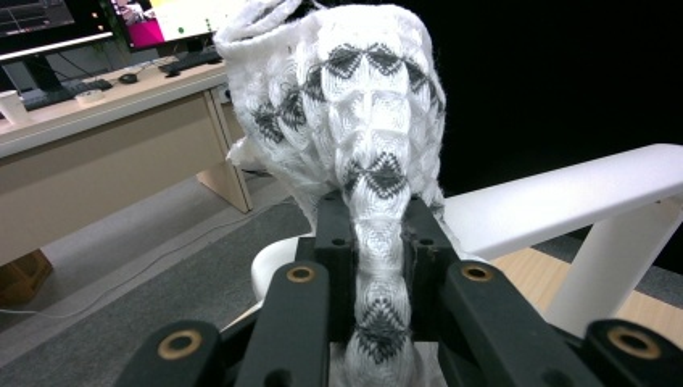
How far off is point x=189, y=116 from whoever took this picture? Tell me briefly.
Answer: Maybe 1.49 m.
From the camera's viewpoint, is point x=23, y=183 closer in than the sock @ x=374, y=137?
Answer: no
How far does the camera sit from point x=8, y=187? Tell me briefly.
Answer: The camera is 1.15 m from point x=8, y=187.
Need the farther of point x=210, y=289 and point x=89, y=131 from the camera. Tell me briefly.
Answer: I think point x=210, y=289.
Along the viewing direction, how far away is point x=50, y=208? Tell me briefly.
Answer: Estimated at 1.25 m.
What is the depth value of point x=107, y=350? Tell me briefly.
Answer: Point x=107, y=350 sits about 1.26 m away.
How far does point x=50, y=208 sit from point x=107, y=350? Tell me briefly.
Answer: My estimate is 0.55 m.
